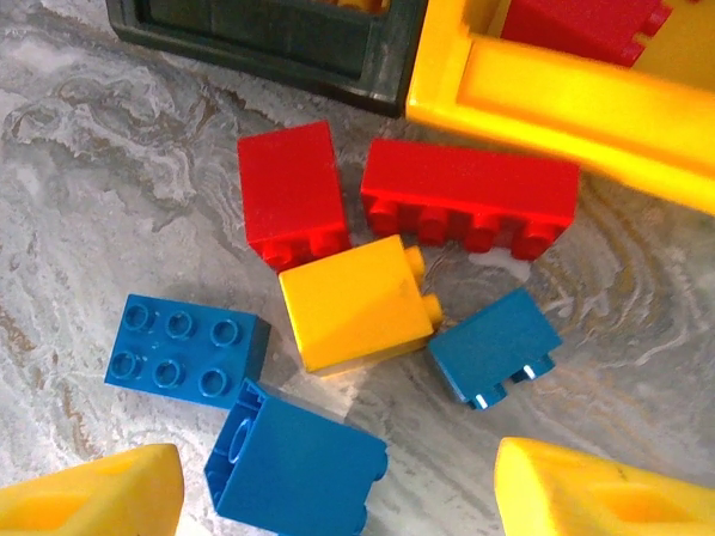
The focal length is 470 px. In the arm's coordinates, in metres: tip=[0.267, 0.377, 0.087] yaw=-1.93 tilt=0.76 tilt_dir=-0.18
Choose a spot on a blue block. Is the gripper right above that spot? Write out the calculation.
Blue block: pixel (297, 467)
Spot straight below the gripper: (358, 456)
Gap right in the picture: about -0.016 m
Gap up in the picture: about -0.003 m
Picture right, in the arm's axes = (cos(yaw), sin(yaw)) = (cos(-1.93), sin(-1.93)) = (-0.352, -0.936)
Picture up, in the arm's axes = (-sin(yaw), cos(yaw)) = (0.936, -0.352)
Move = gap right * picture right + gap up * picture up = -0.016 * (-0.352, -0.936) + (-0.003) * (0.936, -0.352) = (0.003, 0.016) m
Target = tip + move = (0.267, 0.377) + (0.003, 0.016) = (0.270, 0.393) m
Distance to move = sqrt(0.003^2 + 0.016^2) = 0.016 m
Lined up (within 0.02 m)? 0.016 < 0.02, so yes
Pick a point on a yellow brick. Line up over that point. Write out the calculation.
Yellow brick: pixel (356, 305)
Spot straight below the gripper: (358, 456)
Gap right in the picture: about 0.000 m
Gap up in the picture: about 0.042 m
Picture right, in the arm's axes = (cos(yaw), sin(yaw)) = (cos(-1.93), sin(-1.93)) = (-0.352, -0.936)
Picture up, in the arm's axes = (-sin(yaw), cos(yaw)) = (0.936, -0.352)
Move = gap right * picture right + gap up * picture up = 0.000 * (-0.352, -0.936) + 0.042 * (0.936, -0.352) = (0.039, -0.015) m
Target = tip + move = (0.267, 0.377) + (0.039, -0.015) = (0.306, 0.362) m
Distance to move = sqrt(0.039^2 + (-0.015)^2) = 0.042 m
Lined up to begin with (within 0.02 m)? 0.042 >= 0.02, so no
